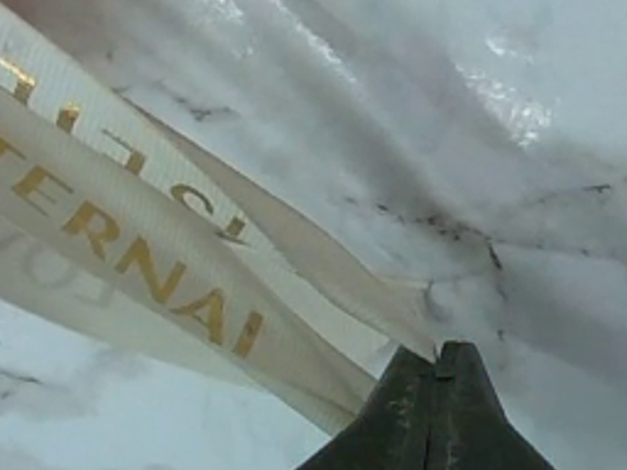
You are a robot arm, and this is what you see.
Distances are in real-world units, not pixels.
[request] Between the spot at (204, 37) and the spot at (28, 42), how far is it?
[reply] 1.1 inches
[request] what is distance between the spot at (334, 231) and the spot at (454, 248)
[reply] 0.9 inches
[request] camera to the spot at (206, 138) distance pls
[reply] 7.2 inches
